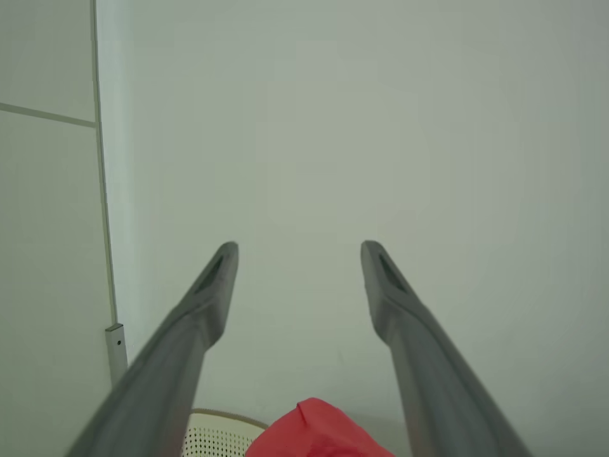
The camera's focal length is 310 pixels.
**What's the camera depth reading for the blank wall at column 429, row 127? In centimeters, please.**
Depth: 52.8 centimetres.

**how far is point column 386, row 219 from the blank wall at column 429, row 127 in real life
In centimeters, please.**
17.4 centimetres

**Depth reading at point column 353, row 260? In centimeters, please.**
I'd estimate 59.6 centimetres.

